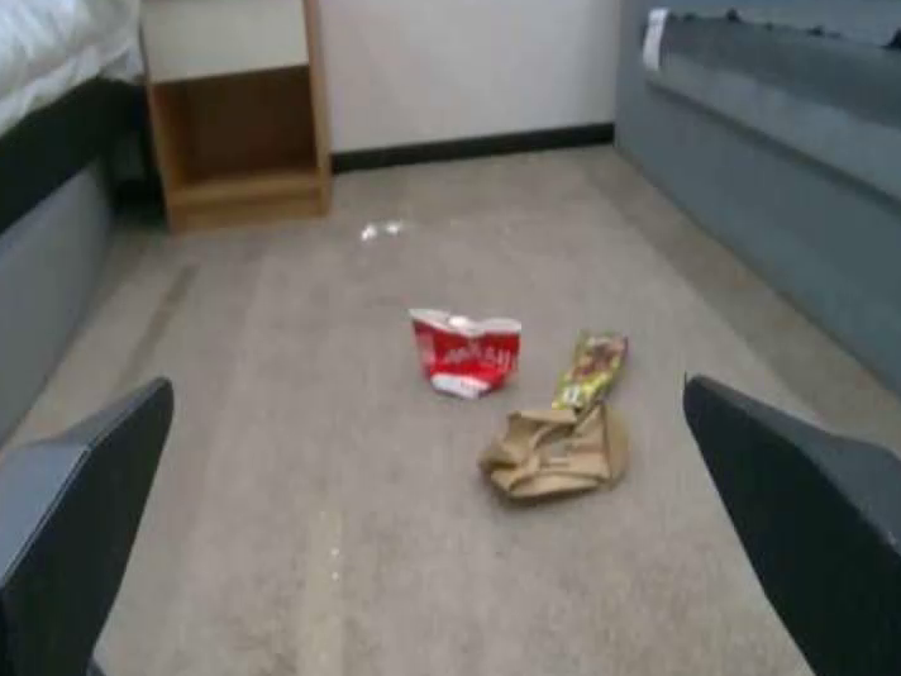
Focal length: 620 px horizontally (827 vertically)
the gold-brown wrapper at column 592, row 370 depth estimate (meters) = 0.87
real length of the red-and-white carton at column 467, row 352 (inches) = 6
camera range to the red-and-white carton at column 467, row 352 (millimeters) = 887
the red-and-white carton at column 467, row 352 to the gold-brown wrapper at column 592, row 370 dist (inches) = 7
